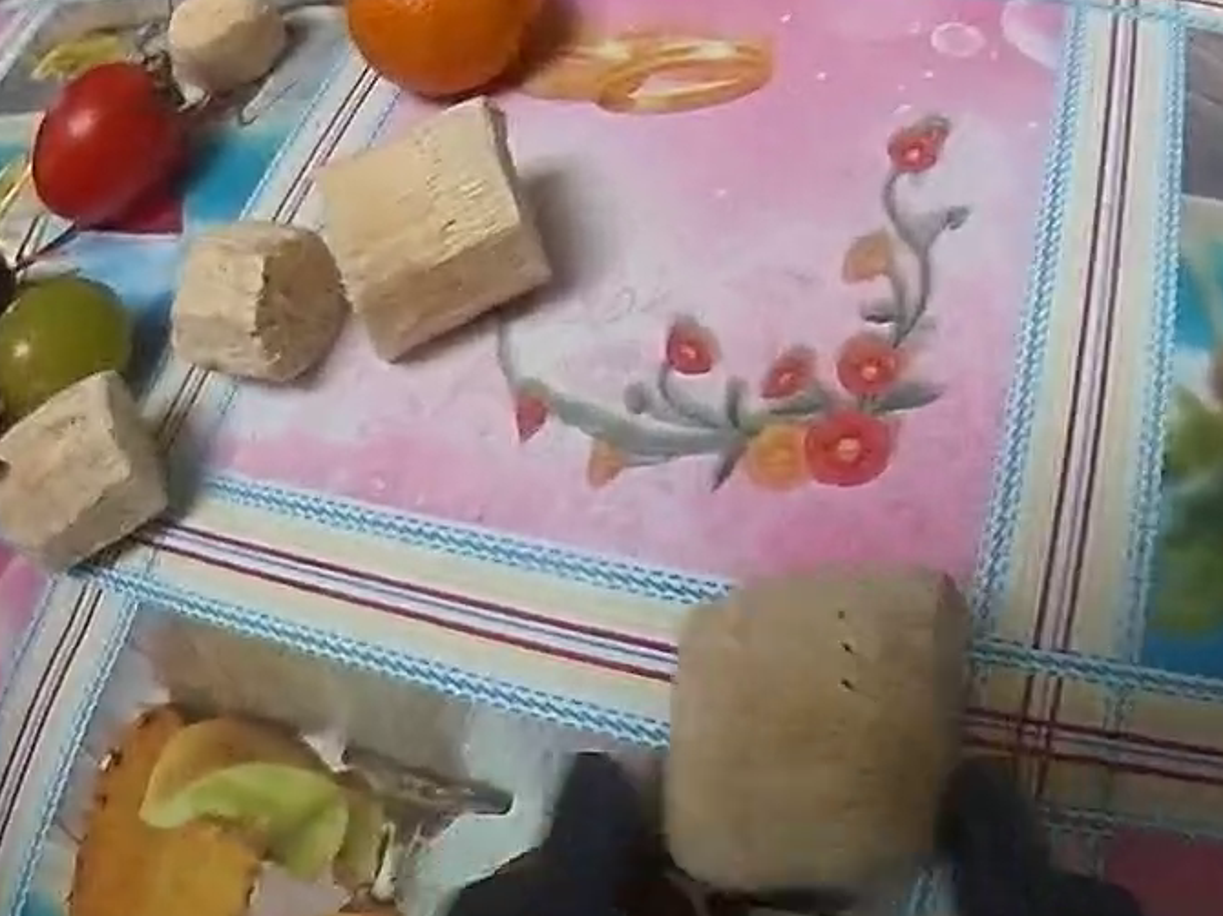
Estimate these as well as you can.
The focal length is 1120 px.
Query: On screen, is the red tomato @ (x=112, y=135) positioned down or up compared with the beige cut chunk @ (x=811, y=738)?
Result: up
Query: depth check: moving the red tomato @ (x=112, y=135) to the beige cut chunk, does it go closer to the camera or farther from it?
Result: closer
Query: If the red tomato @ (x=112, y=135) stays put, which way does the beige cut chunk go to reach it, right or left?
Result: left
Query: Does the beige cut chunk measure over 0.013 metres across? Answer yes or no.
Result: Yes.
